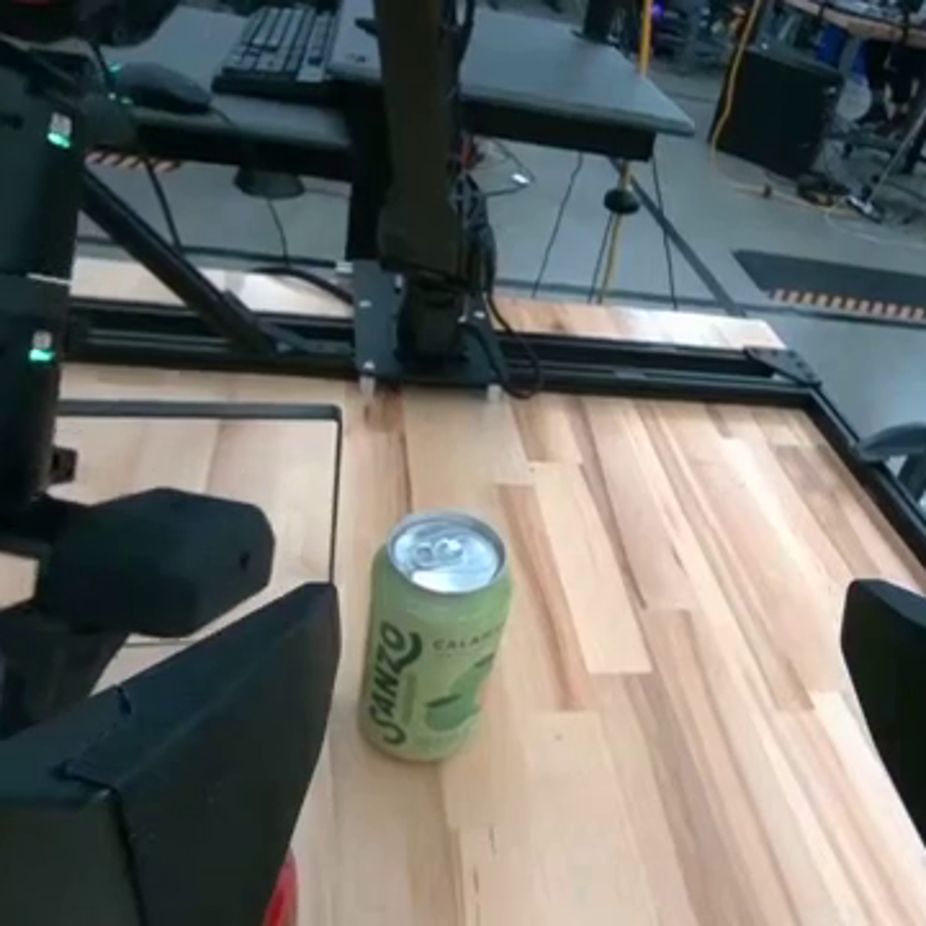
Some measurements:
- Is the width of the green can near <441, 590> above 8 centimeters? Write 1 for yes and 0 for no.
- 0
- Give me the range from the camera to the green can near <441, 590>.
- About 35.7 centimeters
